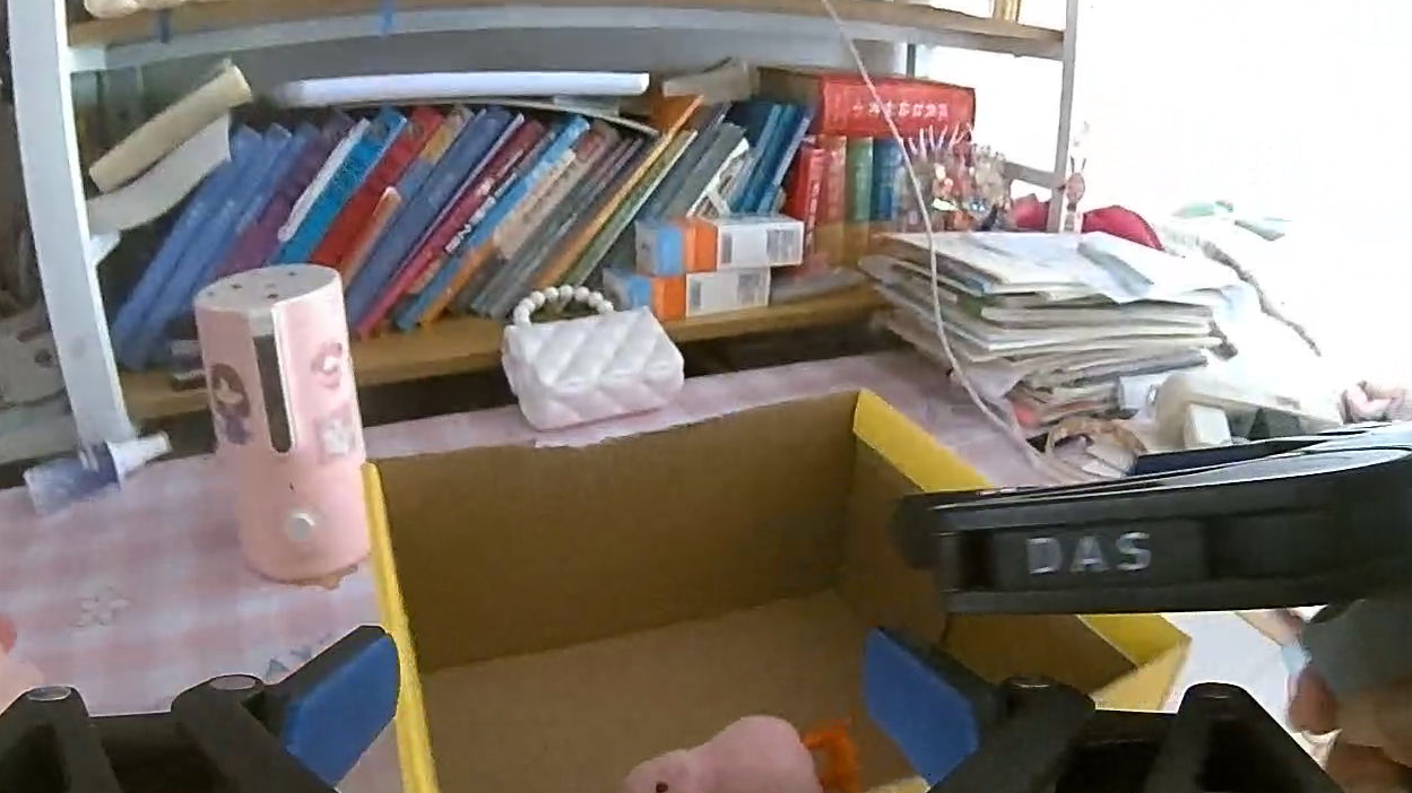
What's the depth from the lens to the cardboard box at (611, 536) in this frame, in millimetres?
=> 384 mm
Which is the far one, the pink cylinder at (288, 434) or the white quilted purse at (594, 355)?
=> The white quilted purse
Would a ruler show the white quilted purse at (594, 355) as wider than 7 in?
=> Nope
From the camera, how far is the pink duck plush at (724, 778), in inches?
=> 11.0 in
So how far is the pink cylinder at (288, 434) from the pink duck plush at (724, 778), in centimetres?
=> 27.2 cm
